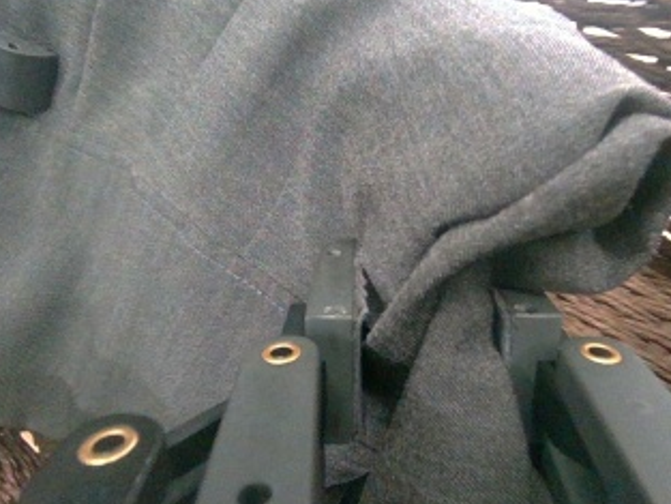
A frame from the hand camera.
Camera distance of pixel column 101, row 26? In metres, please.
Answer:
0.154m
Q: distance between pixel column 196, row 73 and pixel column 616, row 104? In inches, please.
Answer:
4.4in
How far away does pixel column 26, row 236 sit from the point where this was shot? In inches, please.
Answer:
7.0in
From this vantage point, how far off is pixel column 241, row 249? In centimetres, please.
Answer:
11.3cm
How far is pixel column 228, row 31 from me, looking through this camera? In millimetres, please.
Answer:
125mm
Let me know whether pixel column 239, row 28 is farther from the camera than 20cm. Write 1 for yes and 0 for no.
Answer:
0
